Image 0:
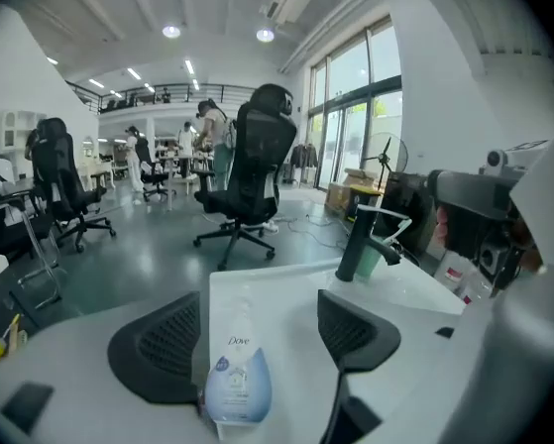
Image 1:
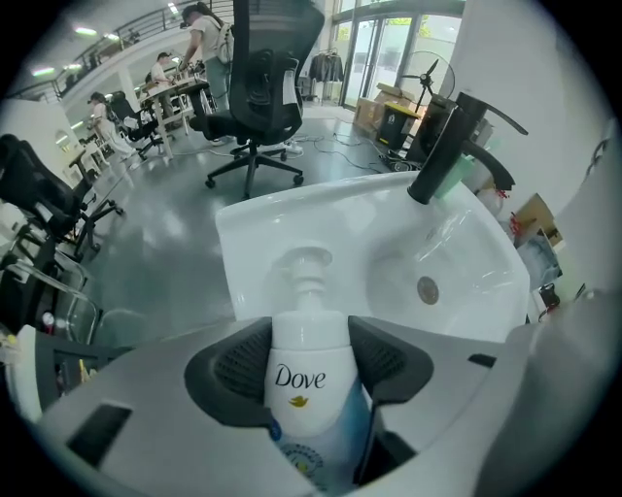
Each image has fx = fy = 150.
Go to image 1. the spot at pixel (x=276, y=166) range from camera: 1.0m
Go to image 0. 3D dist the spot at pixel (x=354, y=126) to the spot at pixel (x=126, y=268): 5.1m
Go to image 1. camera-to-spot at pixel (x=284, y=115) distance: 0.6m
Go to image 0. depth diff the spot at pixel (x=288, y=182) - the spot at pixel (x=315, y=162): 1.1m
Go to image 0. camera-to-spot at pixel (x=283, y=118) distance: 0.8m
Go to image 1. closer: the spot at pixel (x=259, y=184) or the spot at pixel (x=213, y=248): the spot at pixel (x=213, y=248)
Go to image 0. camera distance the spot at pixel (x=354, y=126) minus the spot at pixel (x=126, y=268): 2.7m
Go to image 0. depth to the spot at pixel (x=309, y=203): 3.2m
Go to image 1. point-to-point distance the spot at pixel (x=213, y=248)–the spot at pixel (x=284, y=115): 0.8m
